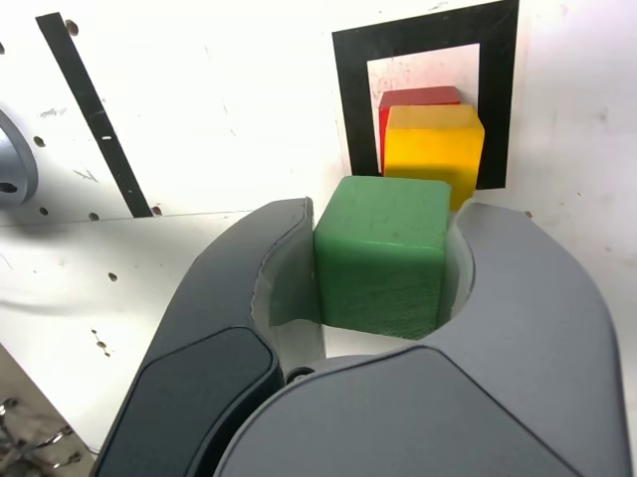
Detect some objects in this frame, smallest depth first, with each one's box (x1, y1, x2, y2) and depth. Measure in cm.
1. yellow block: [384, 105, 485, 211], 16.0 cm
2. red block: [379, 86, 460, 175], 21.0 cm

